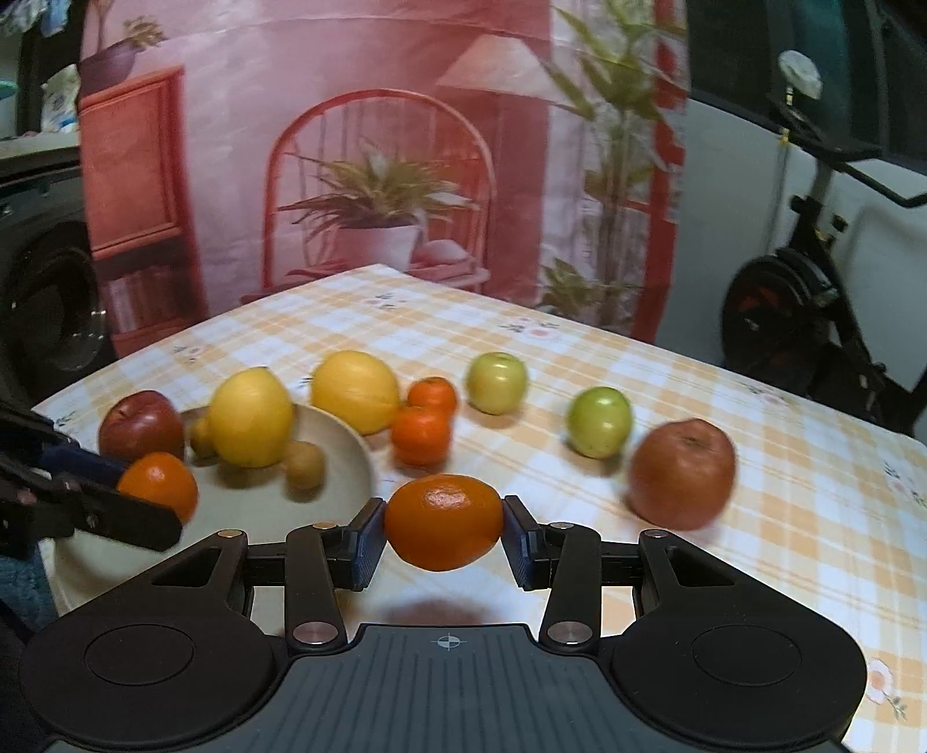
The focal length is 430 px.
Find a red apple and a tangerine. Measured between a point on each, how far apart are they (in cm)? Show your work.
Red apple: at (683, 466), depth ~ 19.6 cm
Tangerine: at (442, 521), depth ~ 13.0 cm
Offset in the image plane ~ 12.4 cm
Depth offset = 19.6 - 13.0 = 6.6 cm
Straight-line distance = sqrt(offset in the image plane**2 + depth offset**2) = sqrt(12.4**2 + 6.6**2) = 14.0 cm
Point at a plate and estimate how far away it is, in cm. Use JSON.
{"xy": [255, 503], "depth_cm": 23.0}
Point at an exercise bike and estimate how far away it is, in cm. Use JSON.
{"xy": [787, 302], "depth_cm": 92.8}
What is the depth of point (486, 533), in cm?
13.3
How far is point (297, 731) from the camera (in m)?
0.04
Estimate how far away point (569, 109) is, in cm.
66.8
